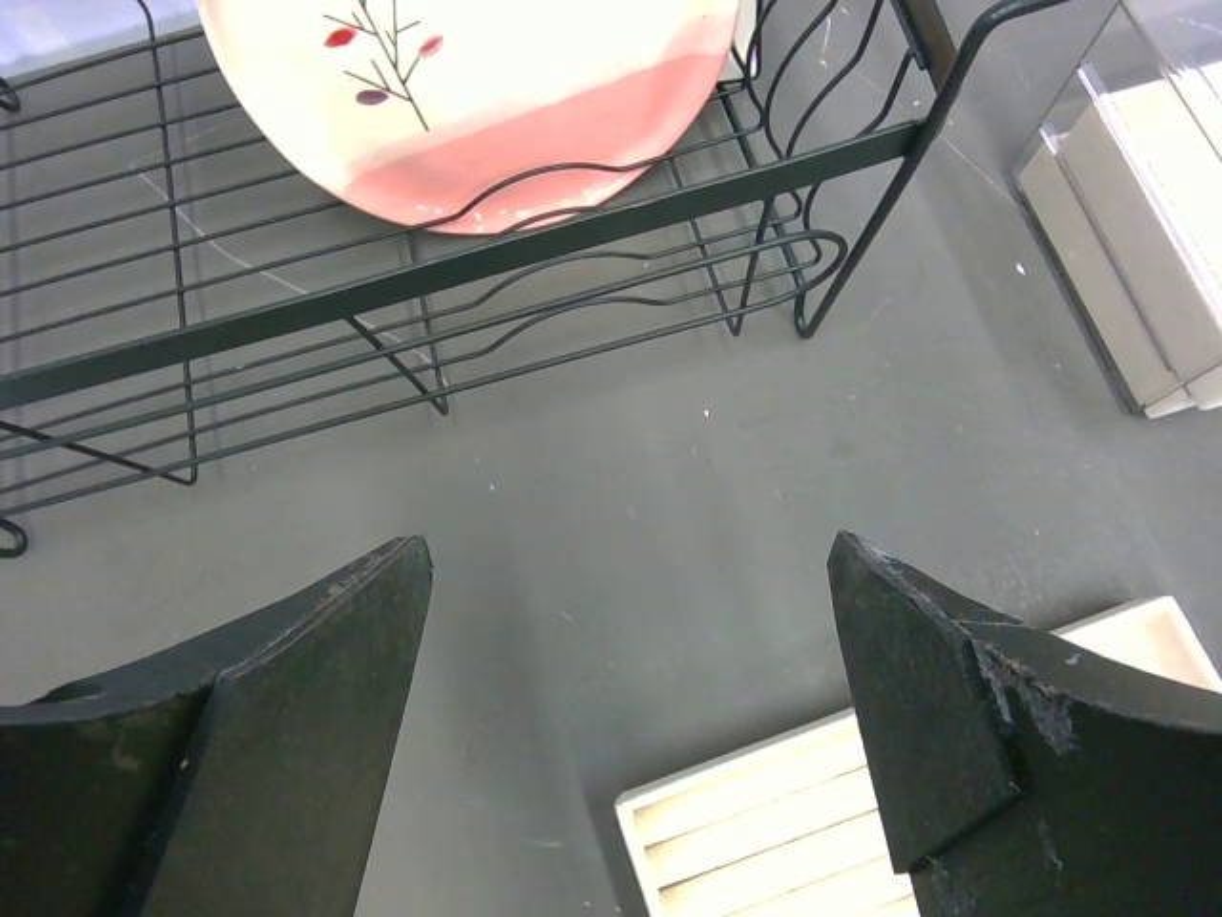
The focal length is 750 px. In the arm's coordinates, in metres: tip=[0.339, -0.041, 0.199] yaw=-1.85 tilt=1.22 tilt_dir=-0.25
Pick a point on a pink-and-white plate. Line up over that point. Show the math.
Pink-and-white plate: pixel (405, 104)
Going straight down, the gripper lands at: (662, 648)
Offset right in the image ≈ -0.103 m
Offset up in the image ≈ 0.219 m
Image right, in the arm's axes = (cos(yaw), sin(yaw)) = (cos(-1.85), sin(-1.85)) = (-0.276, -0.961)
Image up, in the arm's axes = (-sin(yaw), cos(yaw)) = (0.961, -0.276)
Move = offset right × image right + offset up × image up = -0.103 × (-0.276, -0.961) + 0.219 × (0.961, -0.276) = (0.239, 0.039) m
Target = tip + move = (0.339, -0.041) + (0.239, 0.039) = (0.578, -0.002) m
Distance to move = √(0.239² + 0.039²) = 0.242 m
Already lined up (within 0.02 m)? 0.242 ≥ 0.02, so no
